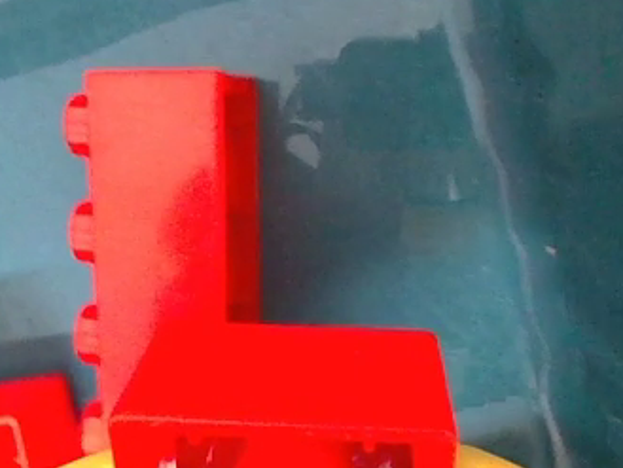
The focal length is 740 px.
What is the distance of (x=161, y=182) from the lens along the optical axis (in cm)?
10.2

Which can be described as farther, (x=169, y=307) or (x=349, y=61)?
(x=349, y=61)

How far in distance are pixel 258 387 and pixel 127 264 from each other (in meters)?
0.037

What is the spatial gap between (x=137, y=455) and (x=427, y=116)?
79 mm

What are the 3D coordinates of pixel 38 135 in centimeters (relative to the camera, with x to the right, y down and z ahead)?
(-5.0, -1.8, 13.4)

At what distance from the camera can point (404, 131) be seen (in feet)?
0.419

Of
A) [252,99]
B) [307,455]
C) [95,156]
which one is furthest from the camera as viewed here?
[252,99]

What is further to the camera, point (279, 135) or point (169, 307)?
point (279, 135)

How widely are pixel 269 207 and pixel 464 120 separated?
3.7 centimetres

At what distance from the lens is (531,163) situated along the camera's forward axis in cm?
12.4

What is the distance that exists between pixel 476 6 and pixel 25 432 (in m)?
0.102

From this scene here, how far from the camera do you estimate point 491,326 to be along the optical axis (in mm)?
132

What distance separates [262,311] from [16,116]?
58 mm

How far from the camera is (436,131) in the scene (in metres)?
0.127

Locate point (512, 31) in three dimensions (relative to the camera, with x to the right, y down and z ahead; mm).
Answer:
(32, -33, 119)

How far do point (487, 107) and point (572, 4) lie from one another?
0.029m

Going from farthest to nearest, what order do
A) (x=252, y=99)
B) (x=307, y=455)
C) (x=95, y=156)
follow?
(x=252, y=99)
(x=95, y=156)
(x=307, y=455)

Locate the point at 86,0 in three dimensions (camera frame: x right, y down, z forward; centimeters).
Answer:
(-4.0, -4.1, 12.9)

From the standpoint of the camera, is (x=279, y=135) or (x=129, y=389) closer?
(x=129, y=389)

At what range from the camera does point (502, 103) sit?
4.86 inches

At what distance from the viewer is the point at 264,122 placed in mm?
130

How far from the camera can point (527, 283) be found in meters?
0.130

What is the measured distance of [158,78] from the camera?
0.099 m
